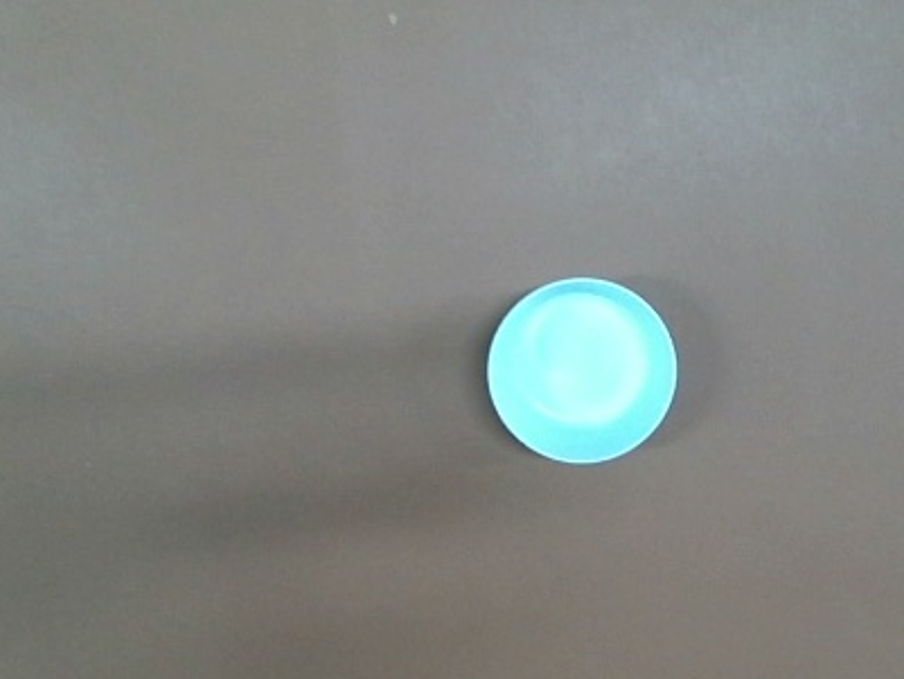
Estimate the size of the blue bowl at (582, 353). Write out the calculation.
Actual span ≈ 12.3 cm
Edges: (488, 371), (675, 371)
Apparent span = 675 - 488 = 187 px
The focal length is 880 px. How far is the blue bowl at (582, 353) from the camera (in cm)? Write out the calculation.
Depth = focal length × actual span / apparent span = 880 × 12.3 / 187 = 57.9 cm
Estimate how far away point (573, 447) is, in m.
0.589
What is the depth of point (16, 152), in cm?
58.2
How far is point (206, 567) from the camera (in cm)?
64.5
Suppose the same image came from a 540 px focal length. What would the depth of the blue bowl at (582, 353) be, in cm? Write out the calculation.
Depth = focal length × actual span / apparent span = 540 × 12.3 / 187 = 35.5 cm
